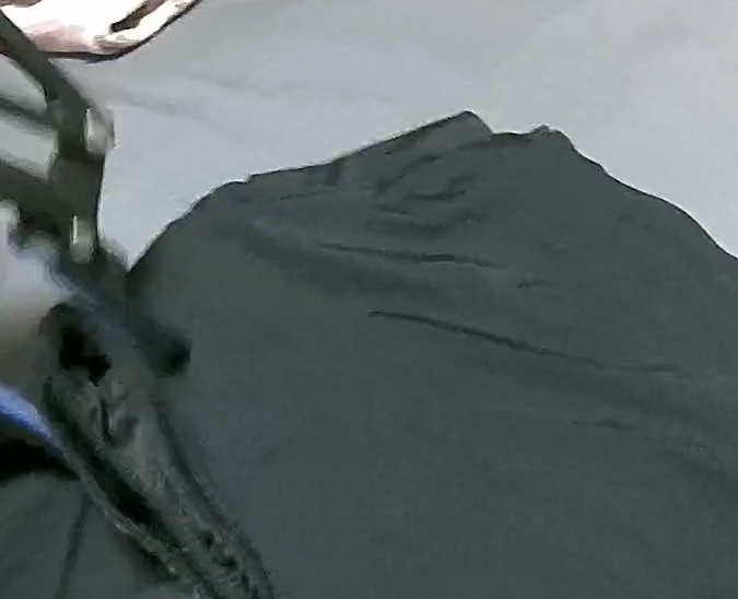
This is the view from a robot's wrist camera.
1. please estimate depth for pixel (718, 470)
In camera coordinates, pixel (718, 470) has a depth of 17.2 cm.
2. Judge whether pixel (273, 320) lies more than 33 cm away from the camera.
no
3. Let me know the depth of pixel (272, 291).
From the viewpoint of this photo, pixel (272, 291) is 23.7 cm away.
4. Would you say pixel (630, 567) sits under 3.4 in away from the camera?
no
